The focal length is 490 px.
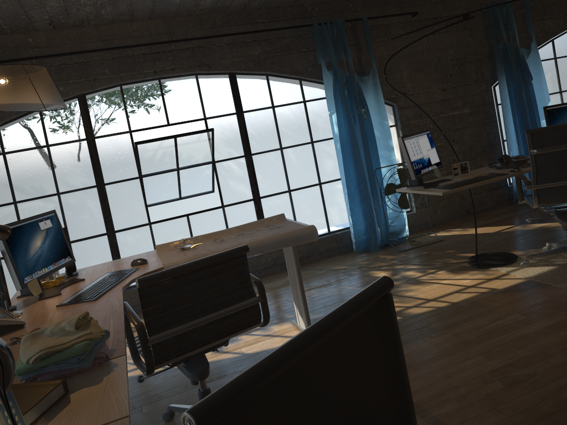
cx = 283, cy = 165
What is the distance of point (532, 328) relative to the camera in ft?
8.69

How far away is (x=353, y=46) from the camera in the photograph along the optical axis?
5.00m

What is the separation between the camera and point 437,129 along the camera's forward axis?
5.32 metres

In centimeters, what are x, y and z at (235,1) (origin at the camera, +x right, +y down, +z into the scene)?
(-42, -143, 429)

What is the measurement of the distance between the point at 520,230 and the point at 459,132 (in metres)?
1.33

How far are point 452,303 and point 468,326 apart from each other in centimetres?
36

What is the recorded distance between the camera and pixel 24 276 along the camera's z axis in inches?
90.1

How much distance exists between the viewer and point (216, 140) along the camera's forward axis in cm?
1767

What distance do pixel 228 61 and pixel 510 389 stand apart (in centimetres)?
347

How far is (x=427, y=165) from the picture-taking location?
11.5 ft

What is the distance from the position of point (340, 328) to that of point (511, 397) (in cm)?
179

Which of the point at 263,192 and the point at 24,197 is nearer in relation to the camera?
the point at 263,192

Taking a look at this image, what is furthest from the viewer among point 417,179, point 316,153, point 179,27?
point 316,153

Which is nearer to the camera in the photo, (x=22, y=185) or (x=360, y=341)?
(x=360, y=341)

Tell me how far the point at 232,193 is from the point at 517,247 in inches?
515

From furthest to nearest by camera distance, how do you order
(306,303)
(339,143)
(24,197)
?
1. (24,197)
2. (339,143)
3. (306,303)

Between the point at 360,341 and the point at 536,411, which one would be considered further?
the point at 536,411

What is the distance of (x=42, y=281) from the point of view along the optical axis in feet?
8.43

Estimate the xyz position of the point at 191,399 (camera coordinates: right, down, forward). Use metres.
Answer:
(-0.49, 1.25, 2.61)

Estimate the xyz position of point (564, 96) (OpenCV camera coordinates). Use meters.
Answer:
(5.01, -1.22, 8.71)

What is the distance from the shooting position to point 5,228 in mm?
2163

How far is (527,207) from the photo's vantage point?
536 centimetres

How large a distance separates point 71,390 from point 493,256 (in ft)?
11.3
